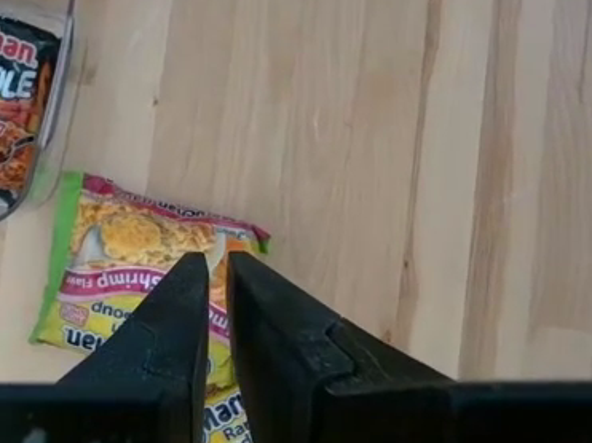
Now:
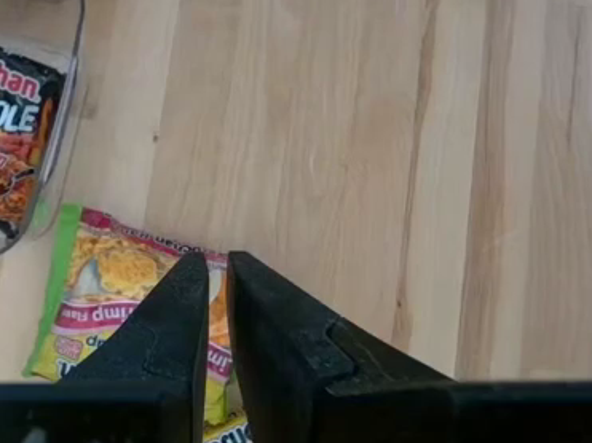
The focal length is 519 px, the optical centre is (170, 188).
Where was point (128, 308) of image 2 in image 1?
[132, 275]
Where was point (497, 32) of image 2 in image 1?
out of view
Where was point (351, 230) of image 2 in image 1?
[357, 191]
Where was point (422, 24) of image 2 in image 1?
out of view
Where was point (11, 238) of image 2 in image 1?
[12, 205]
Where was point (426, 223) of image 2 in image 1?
[433, 183]
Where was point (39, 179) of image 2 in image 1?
[37, 146]
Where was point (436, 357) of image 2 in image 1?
[443, 317]
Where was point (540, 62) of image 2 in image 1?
[552, 14]
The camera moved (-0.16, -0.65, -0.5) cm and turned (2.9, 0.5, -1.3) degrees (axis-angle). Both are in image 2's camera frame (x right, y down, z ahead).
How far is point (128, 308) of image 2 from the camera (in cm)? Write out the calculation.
In image 1: (132, 275)
Lens distortion: small
Corrected for the turn = (132, 275) rotated by (-2.9, -0.5, 1.3) degrees = (125, 301)
Disparity in y = 301 - 308 = -7 px, too small to triangulate
Depth by eye ≈ 33.2 cm
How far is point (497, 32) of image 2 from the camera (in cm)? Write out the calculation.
In image 1: out of view, so can't triangulate
Depth by eye ≈ 39.2 cm
